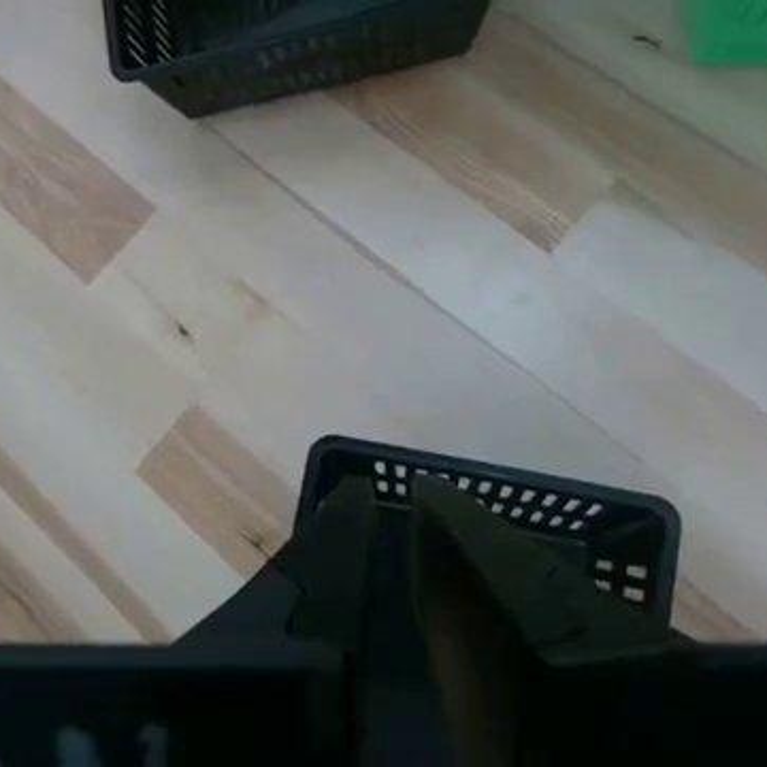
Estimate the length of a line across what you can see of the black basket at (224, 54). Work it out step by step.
Real span ~ 13.4 cm
Edges: (111, 58), (437, 58)
Apparent span = 437 - 111 = 326 px
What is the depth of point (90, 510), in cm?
28.2
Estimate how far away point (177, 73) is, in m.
0.264
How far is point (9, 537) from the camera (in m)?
0.284
